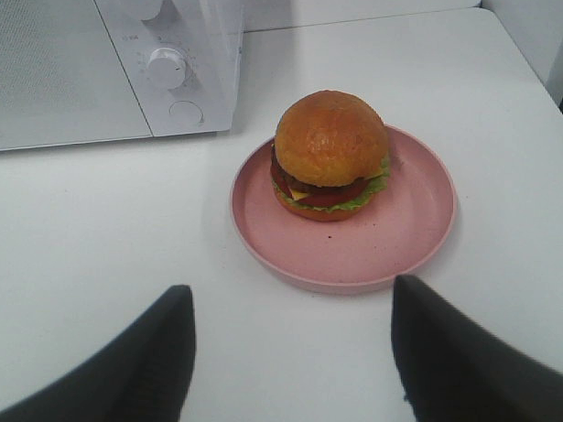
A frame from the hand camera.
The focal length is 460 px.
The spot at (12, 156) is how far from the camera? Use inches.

The camera is 21.9 inches from the spot at (12, 156).

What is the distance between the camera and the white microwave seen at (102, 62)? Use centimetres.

Close to 44.9 centimetres.

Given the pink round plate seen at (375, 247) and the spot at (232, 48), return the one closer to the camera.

The pink round plate seen at (375, 247) is closer to the camera.

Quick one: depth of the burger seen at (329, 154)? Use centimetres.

Estimated at 37.4 centimetres.

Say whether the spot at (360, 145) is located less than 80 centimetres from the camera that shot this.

Yes.

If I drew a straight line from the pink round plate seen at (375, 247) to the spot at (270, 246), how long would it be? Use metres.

The distance is about 0.094 metres.

